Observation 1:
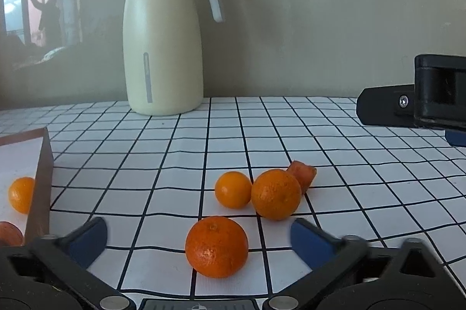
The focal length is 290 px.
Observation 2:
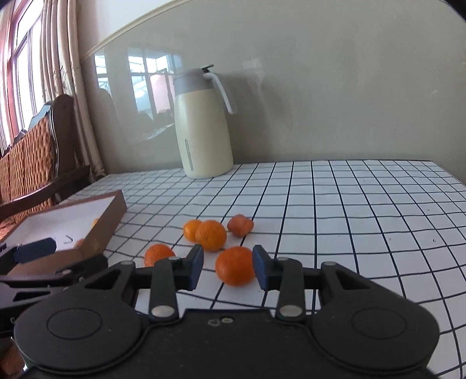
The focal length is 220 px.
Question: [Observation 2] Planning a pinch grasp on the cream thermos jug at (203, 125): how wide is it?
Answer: 12.8cm.

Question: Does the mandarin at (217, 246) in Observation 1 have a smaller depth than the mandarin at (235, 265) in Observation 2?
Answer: Yep.

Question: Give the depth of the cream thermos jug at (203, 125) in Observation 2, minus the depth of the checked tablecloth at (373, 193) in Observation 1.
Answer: 24.6cm.

